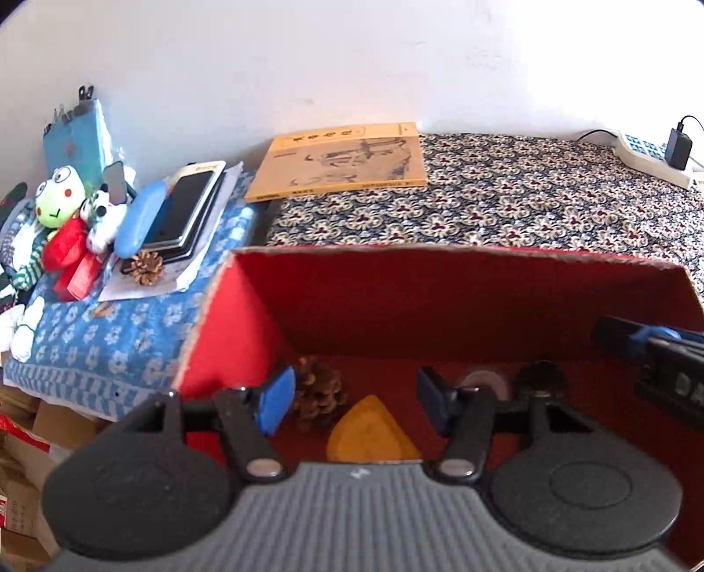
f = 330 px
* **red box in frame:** yes
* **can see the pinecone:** yes
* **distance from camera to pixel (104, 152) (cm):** 44.6
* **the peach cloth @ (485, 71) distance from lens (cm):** can't see any peach cloth
